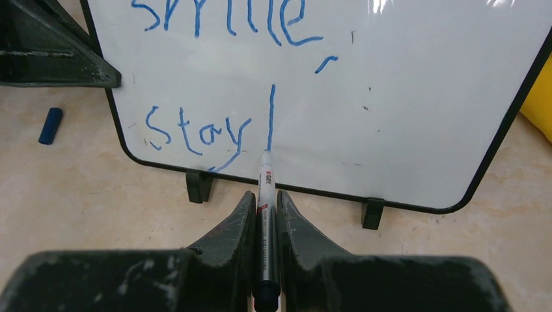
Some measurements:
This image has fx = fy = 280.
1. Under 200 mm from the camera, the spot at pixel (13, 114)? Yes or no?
No.
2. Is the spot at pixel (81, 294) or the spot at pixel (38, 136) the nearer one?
The spot at pixel (81, 294).
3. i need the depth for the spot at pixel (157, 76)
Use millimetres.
Around 224 mm.
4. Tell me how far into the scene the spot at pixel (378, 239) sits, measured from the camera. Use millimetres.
Around 252 mm.
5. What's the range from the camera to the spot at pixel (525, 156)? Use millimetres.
Around 273 mm.
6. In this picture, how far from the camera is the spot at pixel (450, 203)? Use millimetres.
Around 227 mm.
